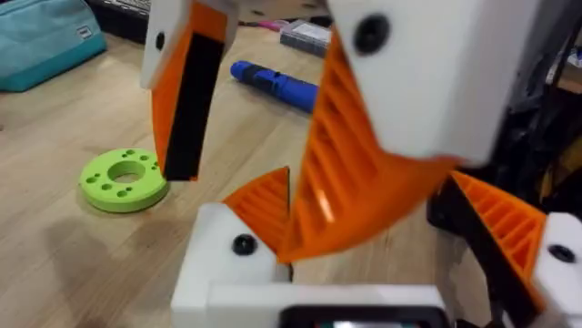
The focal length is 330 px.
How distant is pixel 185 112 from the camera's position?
18.6 centimetres

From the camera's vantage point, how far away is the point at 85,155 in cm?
39.7

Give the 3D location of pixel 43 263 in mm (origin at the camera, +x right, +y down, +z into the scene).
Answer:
(-212, 83, 286)

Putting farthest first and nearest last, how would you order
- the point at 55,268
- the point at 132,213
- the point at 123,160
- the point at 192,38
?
the point at 123,160 > the point at 132,213 > the point at 55,268 > the point at 192,38

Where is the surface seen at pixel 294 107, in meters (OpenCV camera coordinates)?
(0.010, -0.104, 0.583)

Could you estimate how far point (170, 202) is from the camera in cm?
36.5

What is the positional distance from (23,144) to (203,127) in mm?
331

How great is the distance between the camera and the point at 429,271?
1.184 feet

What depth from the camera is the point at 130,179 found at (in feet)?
1.235

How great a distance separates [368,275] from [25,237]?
328mm

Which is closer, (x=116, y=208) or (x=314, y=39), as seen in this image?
(x=116, y=208)

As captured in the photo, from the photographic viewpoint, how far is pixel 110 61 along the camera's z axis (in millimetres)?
590

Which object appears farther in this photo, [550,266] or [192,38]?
[192,38]

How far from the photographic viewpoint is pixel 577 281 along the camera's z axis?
86 millimetres

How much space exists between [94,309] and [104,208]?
0.104m

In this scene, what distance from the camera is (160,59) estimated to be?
183 millimetres

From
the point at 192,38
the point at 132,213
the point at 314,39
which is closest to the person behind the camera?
the point at 192,38

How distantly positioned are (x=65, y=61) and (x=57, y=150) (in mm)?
217

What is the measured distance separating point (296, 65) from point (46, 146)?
0.503 metres

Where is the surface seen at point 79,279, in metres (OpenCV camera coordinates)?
(-0.178, 0.095, 0.282)

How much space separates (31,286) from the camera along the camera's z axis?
0.886 ft

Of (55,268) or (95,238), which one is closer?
(55,268)

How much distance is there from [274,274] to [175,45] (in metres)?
0.136
